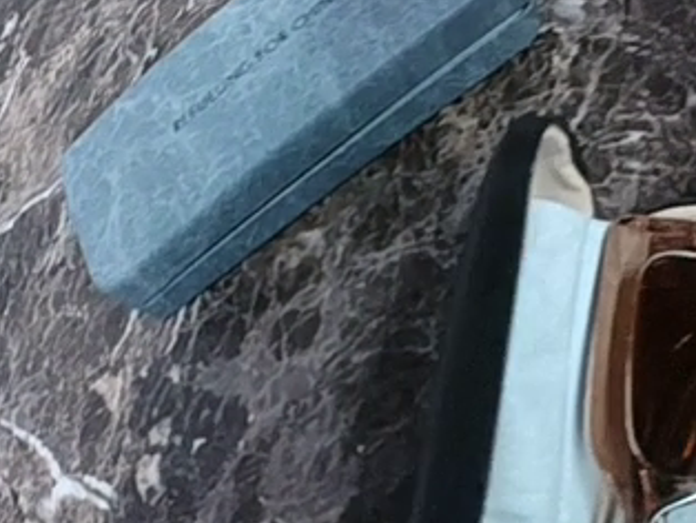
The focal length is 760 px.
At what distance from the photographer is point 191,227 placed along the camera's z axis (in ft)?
0.716

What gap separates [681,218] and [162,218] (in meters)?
0.143

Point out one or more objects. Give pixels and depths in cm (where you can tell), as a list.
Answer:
- open black case (464,419): 12.0 cm
- closed blue-grey case (302,85): 21.2 cm
- light blue cloth (553,395)

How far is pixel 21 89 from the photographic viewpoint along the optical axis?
1.107ft

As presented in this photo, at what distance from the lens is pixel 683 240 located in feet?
0.544

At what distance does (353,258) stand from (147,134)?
7.7cm

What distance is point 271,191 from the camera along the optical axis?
8.80 inches

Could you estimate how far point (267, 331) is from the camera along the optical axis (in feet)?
0.769

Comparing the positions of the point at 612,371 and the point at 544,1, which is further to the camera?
the point at 544,1

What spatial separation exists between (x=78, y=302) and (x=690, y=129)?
0.717 ft

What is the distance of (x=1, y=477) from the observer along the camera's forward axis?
0.269 meters

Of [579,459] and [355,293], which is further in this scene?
[355,293]

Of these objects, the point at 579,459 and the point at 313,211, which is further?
the point at 313,211

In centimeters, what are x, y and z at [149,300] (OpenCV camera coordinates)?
(-6.3, 1.2, 23.5)

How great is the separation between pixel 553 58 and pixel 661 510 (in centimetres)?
13.7

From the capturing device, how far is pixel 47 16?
1.142 feet

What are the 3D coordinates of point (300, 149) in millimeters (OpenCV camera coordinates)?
(-14, -32, 215)

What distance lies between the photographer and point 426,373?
208 millimetres
